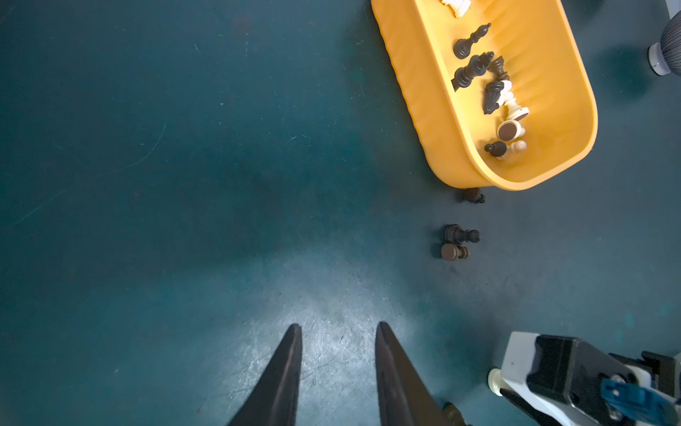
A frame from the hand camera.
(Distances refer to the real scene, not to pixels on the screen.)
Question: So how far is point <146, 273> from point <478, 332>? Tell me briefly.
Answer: roughly 29.0 centimetres

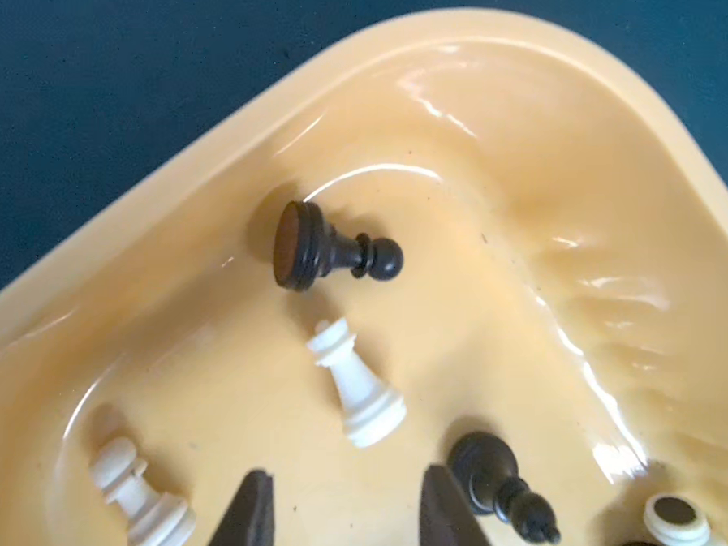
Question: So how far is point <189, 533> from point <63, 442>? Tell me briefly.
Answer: roughly 3.6 centimetres

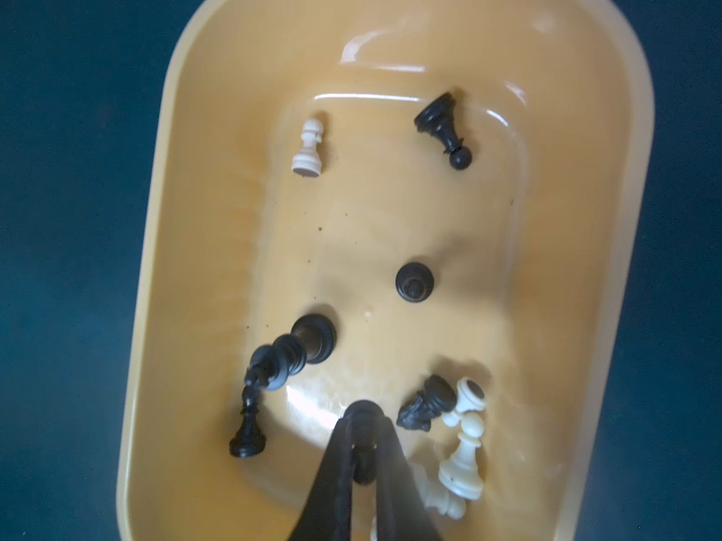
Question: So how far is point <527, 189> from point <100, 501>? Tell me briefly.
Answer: roughly 33.5 centimetres

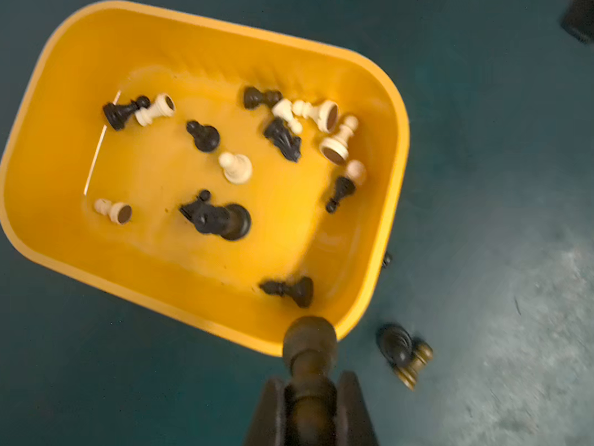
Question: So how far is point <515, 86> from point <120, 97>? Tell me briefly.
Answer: roughly 29.8 centimetres

